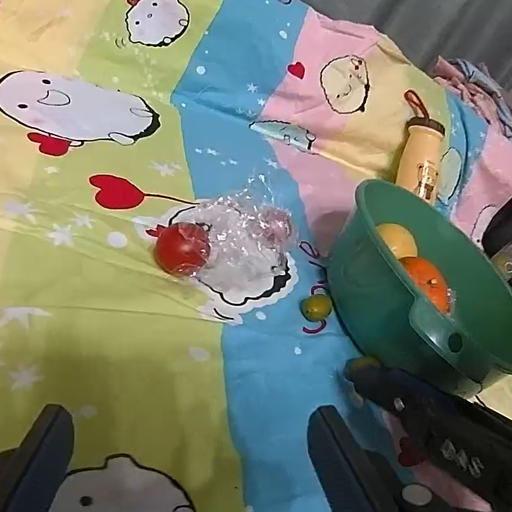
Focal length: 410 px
Q1. If the arm is centered on the small green fruit at (315,308) and needs to be centered on the red tomato-like fruit at (183,247), does it move left or right in the camera view?
A1. Left.

Q2. If the small green fruit at (315,308) is dragged toward the red tomato-like fruit at (183,247), which side of the small green fruit at (315,308) trails, left or right?
A2. Right.

